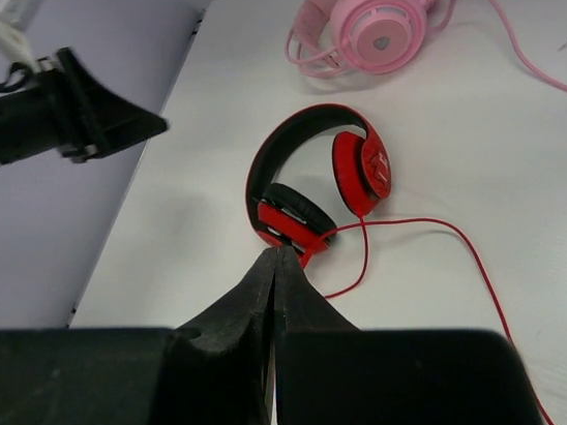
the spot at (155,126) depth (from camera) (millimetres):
418
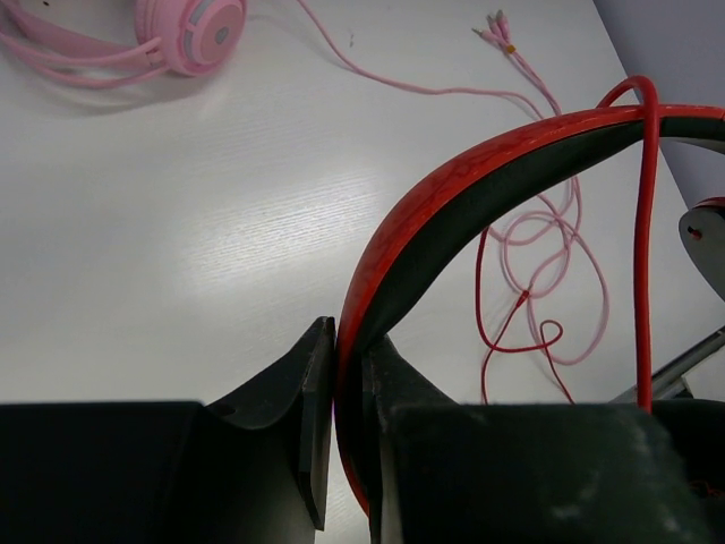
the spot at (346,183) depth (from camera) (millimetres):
466
